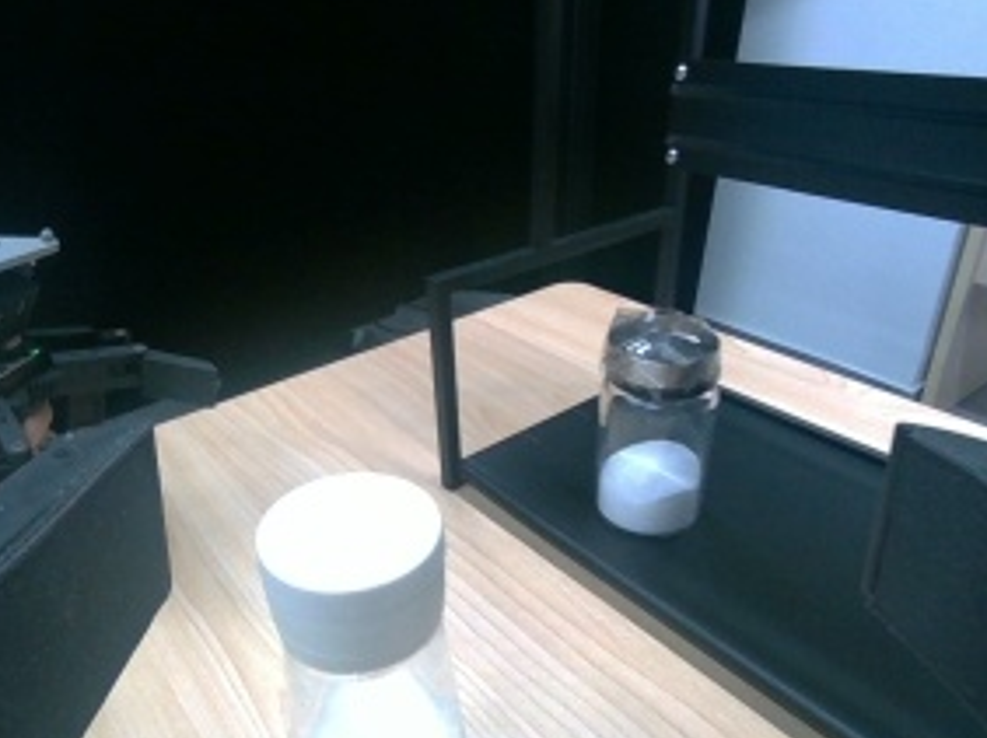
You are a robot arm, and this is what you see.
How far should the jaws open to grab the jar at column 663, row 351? I'd say 0.060 m.
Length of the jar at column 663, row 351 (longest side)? close to 0.126 m
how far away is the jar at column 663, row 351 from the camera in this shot It's roughly 0.395 m from the lens.
